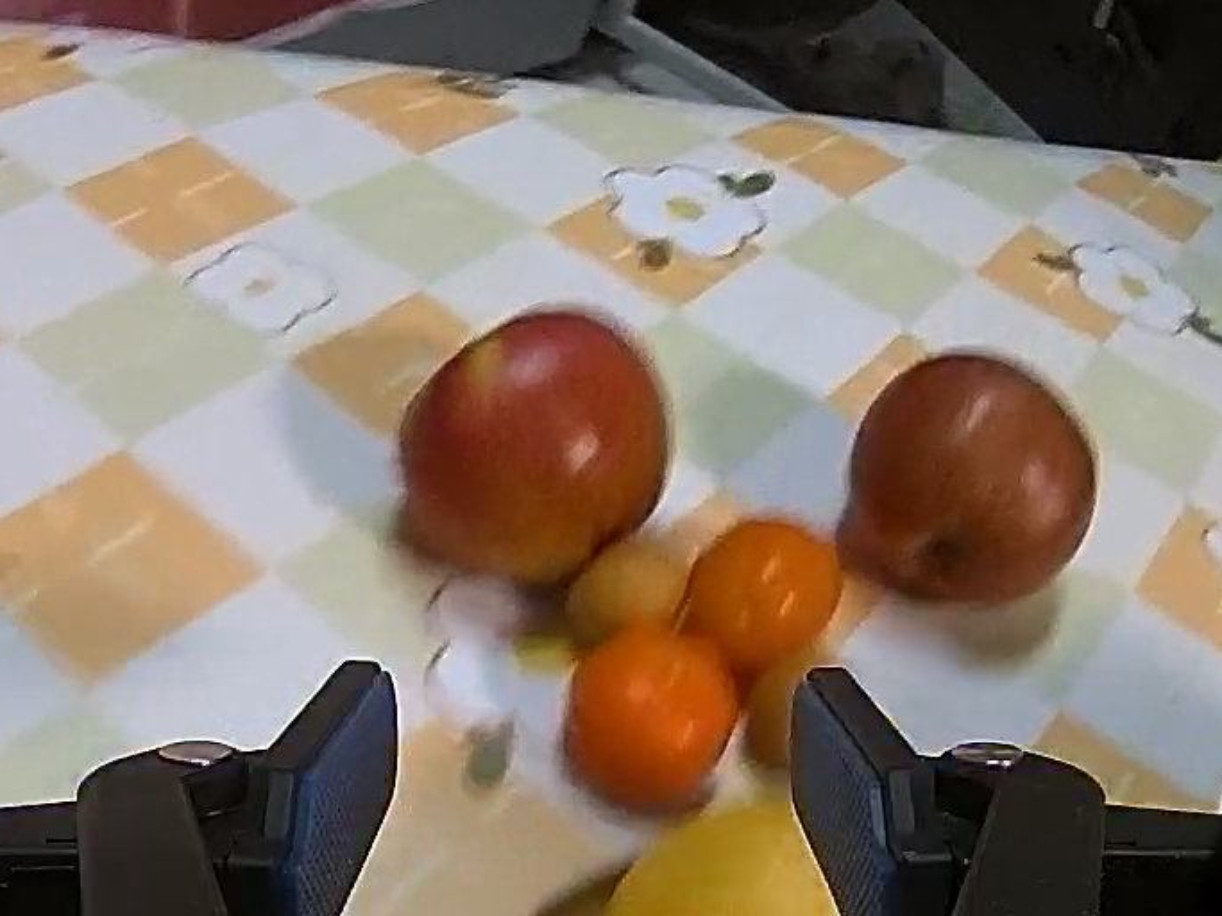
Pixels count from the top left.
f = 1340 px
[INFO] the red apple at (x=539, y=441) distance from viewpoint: 29.8 cm
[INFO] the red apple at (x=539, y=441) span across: 6.9 cm
